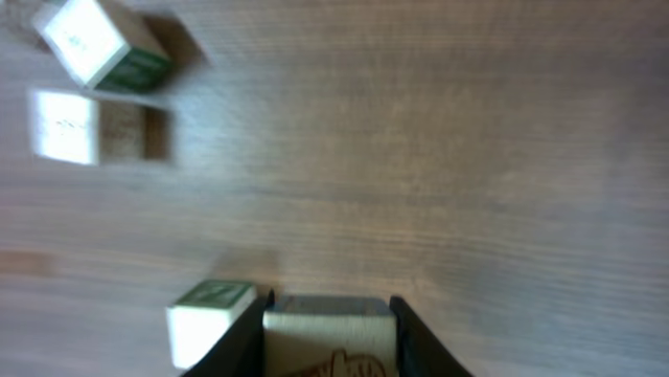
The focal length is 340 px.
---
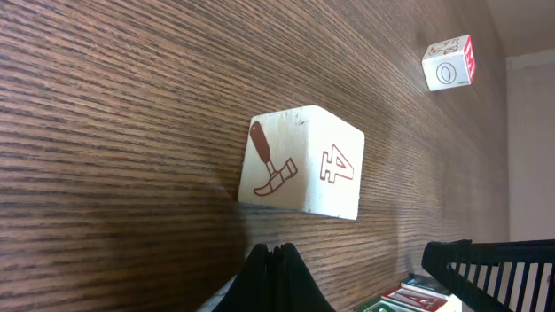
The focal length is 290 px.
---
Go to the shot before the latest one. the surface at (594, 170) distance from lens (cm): 14.2
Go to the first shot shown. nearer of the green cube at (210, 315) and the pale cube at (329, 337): pale cube
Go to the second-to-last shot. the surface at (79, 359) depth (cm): 21.1
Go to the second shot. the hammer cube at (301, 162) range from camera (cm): 7.9
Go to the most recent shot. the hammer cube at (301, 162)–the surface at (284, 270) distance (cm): 2.9
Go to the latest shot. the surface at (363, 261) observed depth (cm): 15.7
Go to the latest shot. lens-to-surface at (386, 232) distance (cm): 17.9
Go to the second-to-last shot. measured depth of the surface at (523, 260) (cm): 15.3
